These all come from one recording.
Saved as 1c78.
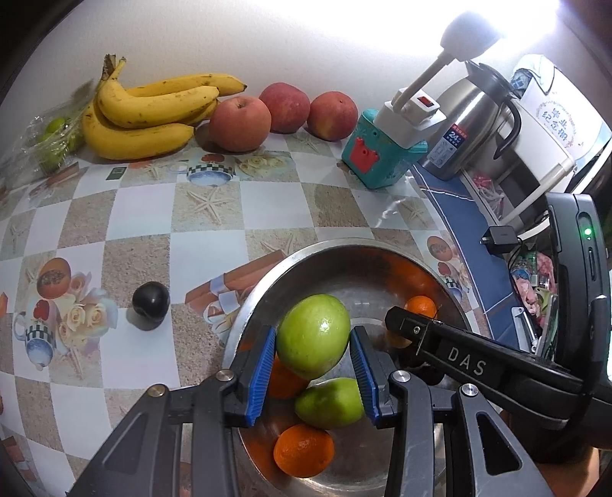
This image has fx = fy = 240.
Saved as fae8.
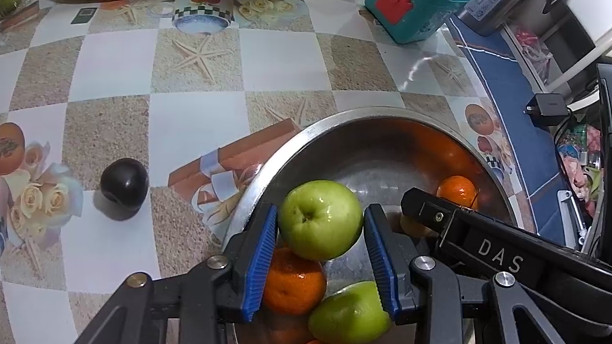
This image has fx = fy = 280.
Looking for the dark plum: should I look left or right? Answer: left
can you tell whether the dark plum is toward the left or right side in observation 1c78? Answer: left
